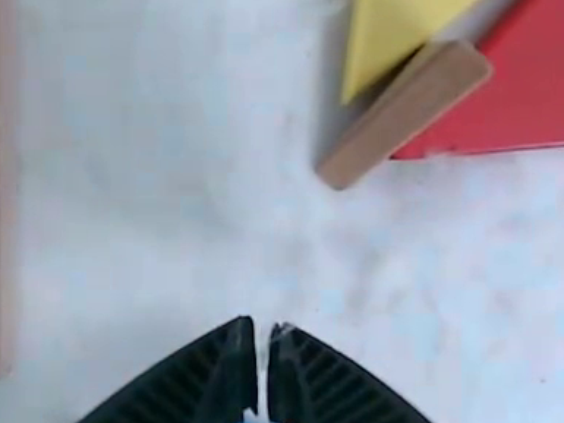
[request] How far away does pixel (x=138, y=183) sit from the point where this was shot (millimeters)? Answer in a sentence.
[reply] In camera coordinates, pixel (x=138, y=183) has a depth of 149 mm.
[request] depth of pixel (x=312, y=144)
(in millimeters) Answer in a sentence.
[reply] The depth of pixel (x=312, y=144) is 146 mm.
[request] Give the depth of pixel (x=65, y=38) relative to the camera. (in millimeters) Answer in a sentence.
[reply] From the look of it, pixel (x=65, y=38) is 141 mm from the camera.
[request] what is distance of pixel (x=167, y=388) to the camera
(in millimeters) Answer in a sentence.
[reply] In this image, the depth of pixel (x=167, y=388) is roughly 107 mm.
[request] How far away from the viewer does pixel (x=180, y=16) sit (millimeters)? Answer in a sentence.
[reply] From the look of it, pixel (x=180, y=16) is 140 mm from the camera.
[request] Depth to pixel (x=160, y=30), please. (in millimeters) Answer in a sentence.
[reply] The camera is separated from pixel (x=160, y=30) by 140 mm.
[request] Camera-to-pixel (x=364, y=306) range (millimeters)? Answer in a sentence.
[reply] The z-distance from the camera to pixel (x=364, y=306) is 157 mm.
